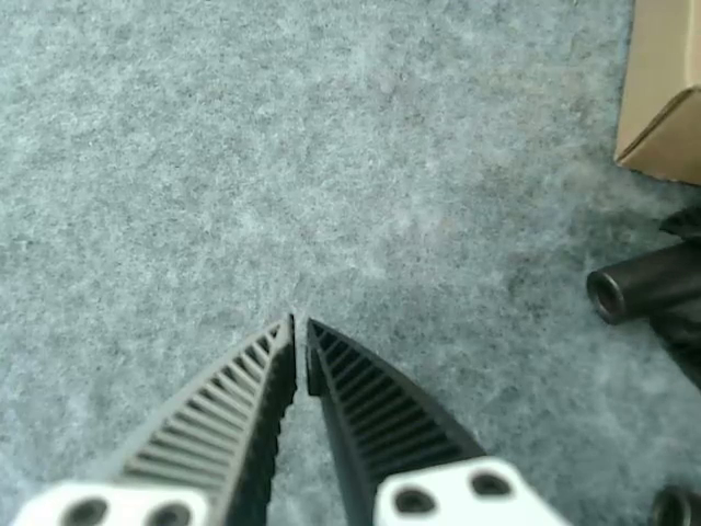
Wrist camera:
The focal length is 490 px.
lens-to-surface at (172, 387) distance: 15.2cm.
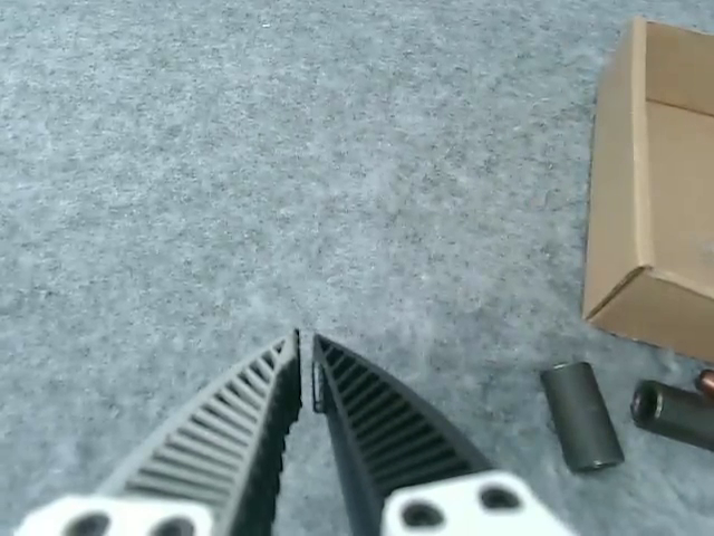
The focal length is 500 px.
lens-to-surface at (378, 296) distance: 18.7cm.
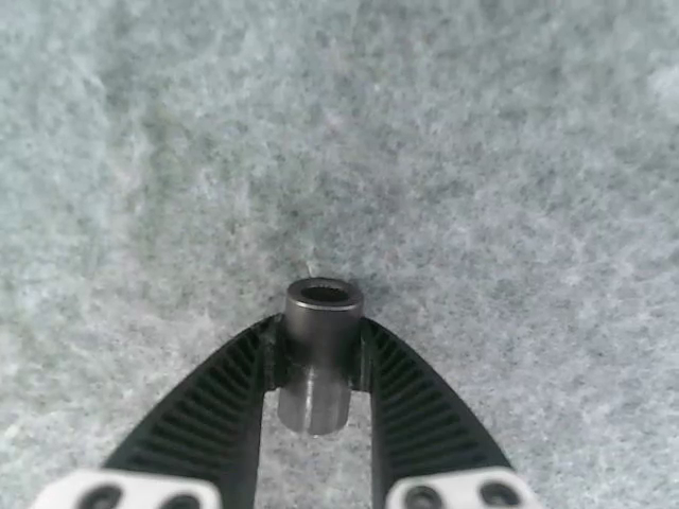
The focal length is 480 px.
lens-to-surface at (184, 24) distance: 10.0cm.
